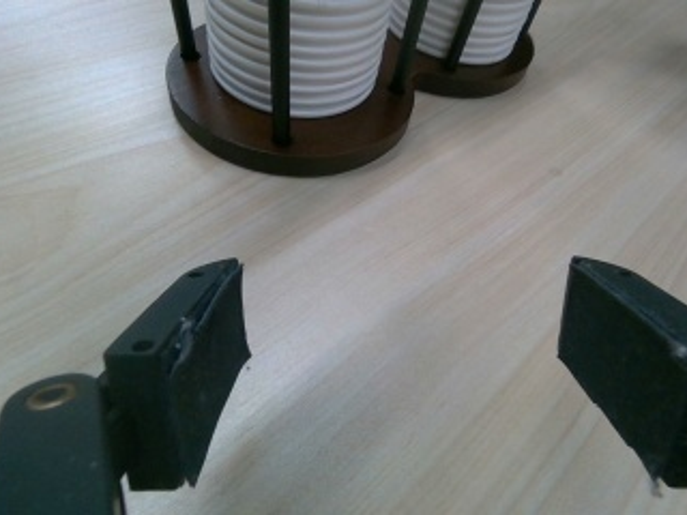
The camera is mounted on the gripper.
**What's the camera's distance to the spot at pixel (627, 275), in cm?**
It's roughly 8.5 centimeters from the lens.

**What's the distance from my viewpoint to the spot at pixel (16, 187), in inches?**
Maybe 6.3 inches.

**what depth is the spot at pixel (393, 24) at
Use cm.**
It's 23.4 centimeters away.

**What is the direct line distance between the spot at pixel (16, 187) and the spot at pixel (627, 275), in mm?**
My estimate is 183 millimeters.

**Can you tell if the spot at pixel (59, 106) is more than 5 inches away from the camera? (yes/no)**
yes

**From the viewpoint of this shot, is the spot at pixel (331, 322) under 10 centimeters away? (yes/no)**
no

